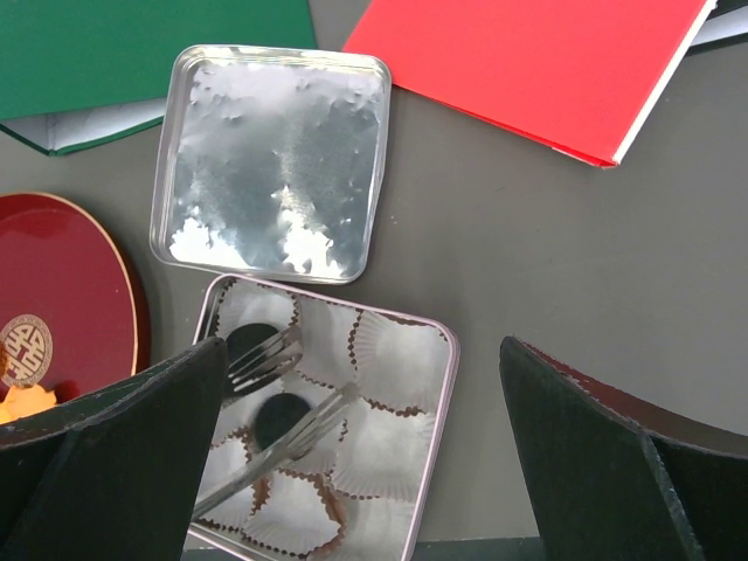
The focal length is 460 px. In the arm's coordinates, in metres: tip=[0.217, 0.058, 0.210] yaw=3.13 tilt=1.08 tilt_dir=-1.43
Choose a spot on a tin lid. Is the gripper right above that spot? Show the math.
Tin lid: at (271, 168)
Where the gripper would land: (433, 358)
Offset right in the image ≈ -0.129 m
Offset up in the image ≈ 0.152 m
Image right, in the arm's axes = (cos(yaw), sin(yaw)) = (cos(3.13), sin(3.13)) = (-1.000, 0.012)
Image up, in the arm's axes = (-sin(yaw), cos(yaw)) = (-0.012, -1.000)
Move = offset right · image right + offset up · image up = -0.129 · (-1.000, 0.012) + 0.152 · (-0.012, -1.000) = (0.127, -0.154) m
New position = tip + move = (0.217, 0.058) + (0.127, -0.154) = (0.344, -0.096) m
Length of the move = √(0.127² + (-0.154)²) = 0.200 m
Lined up (within 0.02 m)? 0.200 ≥ 0.02, so no
